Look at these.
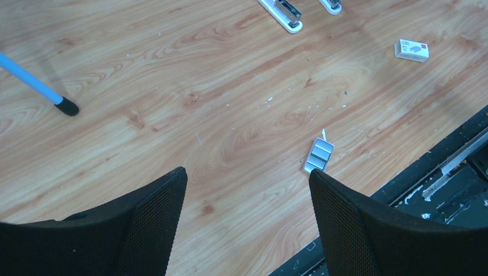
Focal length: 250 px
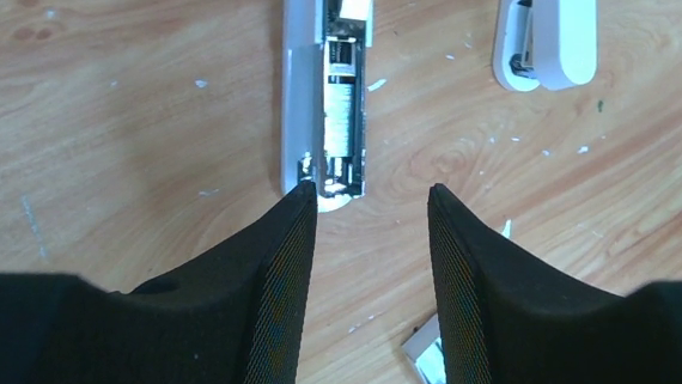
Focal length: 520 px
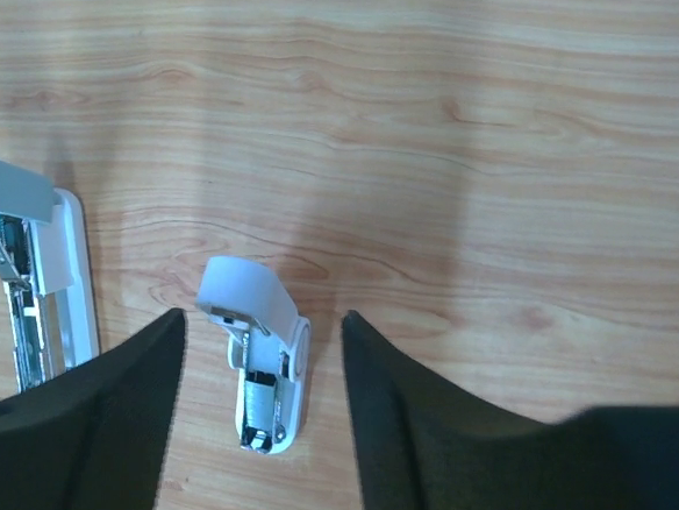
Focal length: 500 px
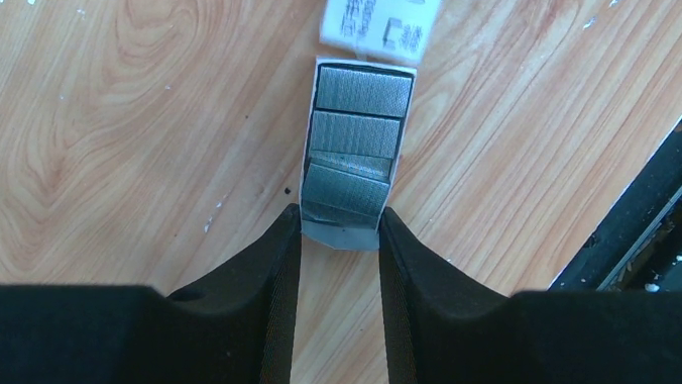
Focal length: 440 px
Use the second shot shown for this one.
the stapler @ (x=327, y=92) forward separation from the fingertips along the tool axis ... 4.1 cm
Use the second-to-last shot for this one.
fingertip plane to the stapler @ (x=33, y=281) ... 4.4 cm
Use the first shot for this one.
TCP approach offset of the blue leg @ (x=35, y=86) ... 16.4 cm
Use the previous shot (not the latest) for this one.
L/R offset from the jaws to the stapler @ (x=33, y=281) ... 9.9 cm left
